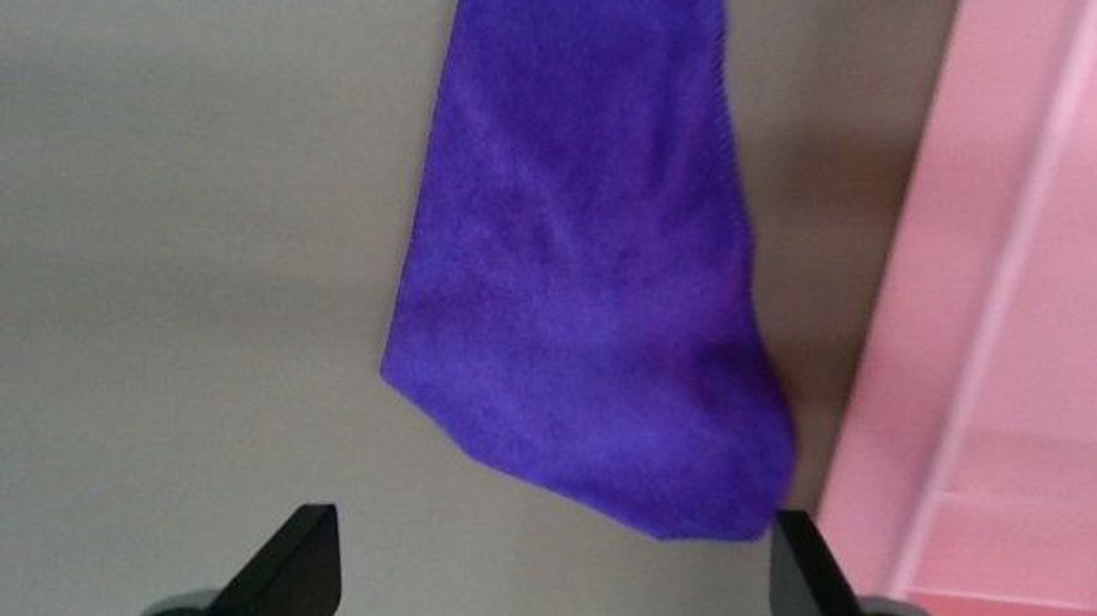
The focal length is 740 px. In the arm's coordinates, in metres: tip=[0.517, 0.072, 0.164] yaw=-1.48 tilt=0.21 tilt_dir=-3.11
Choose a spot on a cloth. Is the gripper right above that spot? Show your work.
Cloth: at (590, 275)
Going straight down, the gripper lands at: (586, 274)
Gap right in the picture ≈ 0.002 m
Gap up in the picture ≈ 0.000 m
Picture right, in the arm's axes = (cos(yaw), sin(yaw)) = (cos(-1.48), sin(-1.48)) = (0.091, -0.996)
Picture up, in the arm's axes = (-sin(yaw), cos(yaw)) = (0.996, 0.091)
Move = gap right × picture right + gap up × picture up = 0.002 × (0.091, -0.996) + 0.000 × (0.996, 0.091) = (0.000, -0.002) m
New position = tip + move = (0.517, 0.072) + (0.000, -0.002) = (0.517, 0.070) m
Distance to move = √(0.000² + (-0.002)²) = 0.002 m
Lined up (within 0.02 m)? 0.002 < 0.02, so yes
